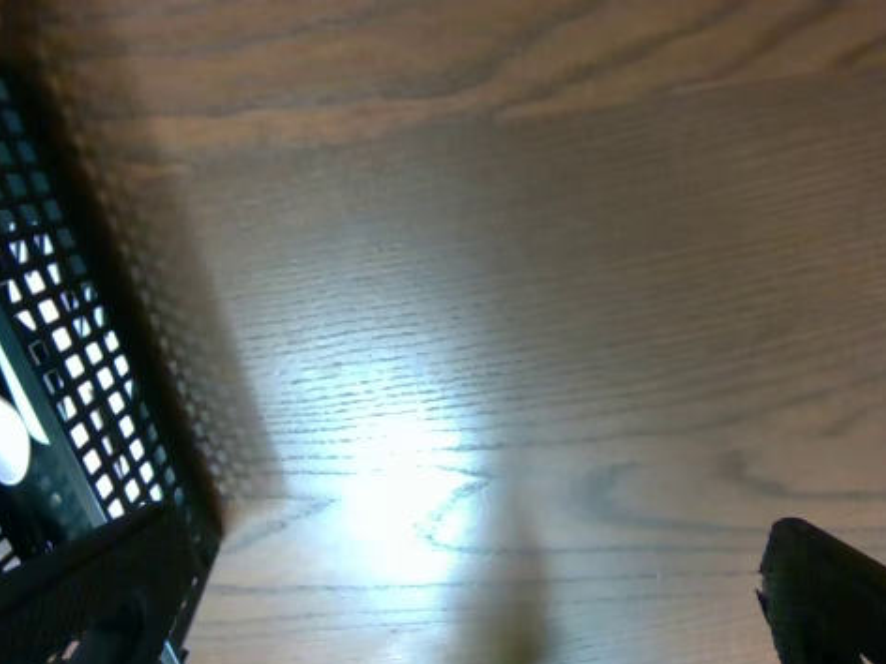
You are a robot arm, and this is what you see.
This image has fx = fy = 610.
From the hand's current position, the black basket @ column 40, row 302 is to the left.
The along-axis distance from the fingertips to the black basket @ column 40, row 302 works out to 0.15 meters.
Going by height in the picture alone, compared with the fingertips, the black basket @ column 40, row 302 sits higher.
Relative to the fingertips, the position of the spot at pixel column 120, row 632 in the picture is lower.
